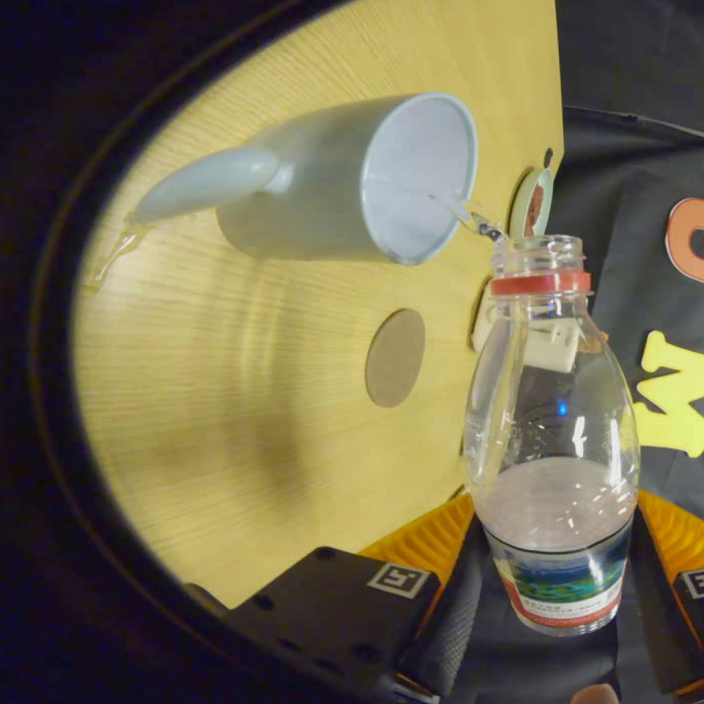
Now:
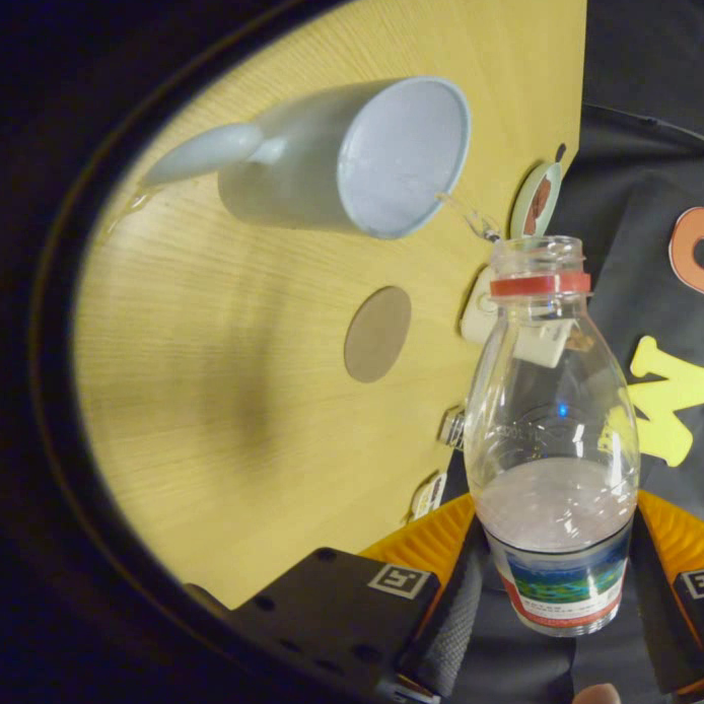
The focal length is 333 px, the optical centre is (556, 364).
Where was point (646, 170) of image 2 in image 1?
[632, 166]
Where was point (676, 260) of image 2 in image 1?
[674, 252]
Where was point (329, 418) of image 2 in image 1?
[357, 446]
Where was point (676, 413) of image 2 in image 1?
[691, 404]
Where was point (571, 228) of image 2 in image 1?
[568, 230]
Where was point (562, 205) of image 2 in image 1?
[556, 209]
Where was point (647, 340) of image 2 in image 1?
[655, 335]
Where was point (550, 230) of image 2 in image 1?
[548, 231]
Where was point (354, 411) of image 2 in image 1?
[380, 436]
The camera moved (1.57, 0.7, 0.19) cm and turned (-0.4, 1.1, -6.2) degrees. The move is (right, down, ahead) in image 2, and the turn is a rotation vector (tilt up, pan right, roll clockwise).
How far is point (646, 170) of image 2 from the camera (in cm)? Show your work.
Match in image 1: (632, 166)
Lens distortion: too large to triangulate
Estimated depth ~ 80.7 cm
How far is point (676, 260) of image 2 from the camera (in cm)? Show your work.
Match in image 1: (674, 252)
Lens distortion: too large to triangulate
Estimated depth ~ 85.0 cm
